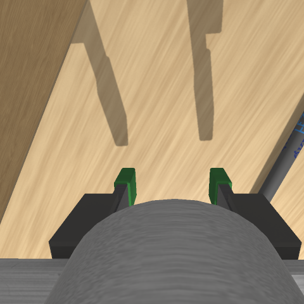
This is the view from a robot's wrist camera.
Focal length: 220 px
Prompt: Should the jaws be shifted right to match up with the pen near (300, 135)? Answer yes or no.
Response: Yes

